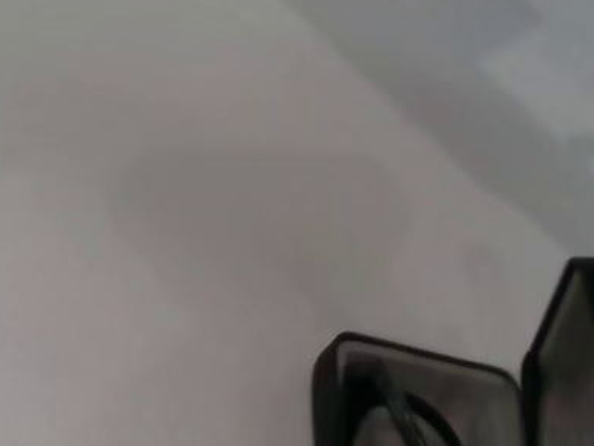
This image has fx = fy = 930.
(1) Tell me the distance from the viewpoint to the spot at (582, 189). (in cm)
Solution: 40.5 cm.
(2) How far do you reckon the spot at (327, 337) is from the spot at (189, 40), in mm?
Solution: 126 mm.
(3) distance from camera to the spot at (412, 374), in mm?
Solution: 286 mm.
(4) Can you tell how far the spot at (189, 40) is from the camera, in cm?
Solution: 34.6 cm.
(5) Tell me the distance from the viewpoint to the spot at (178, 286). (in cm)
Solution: 28.2 cm.
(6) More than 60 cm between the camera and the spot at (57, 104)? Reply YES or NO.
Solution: NO.
